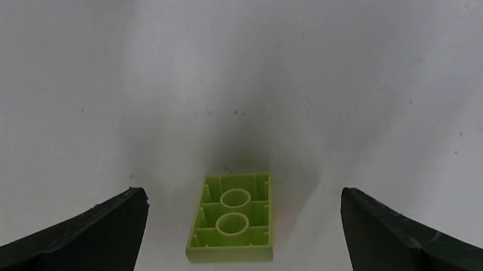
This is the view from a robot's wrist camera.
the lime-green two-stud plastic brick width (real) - 30 mm.
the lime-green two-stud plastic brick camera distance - 146 mm.
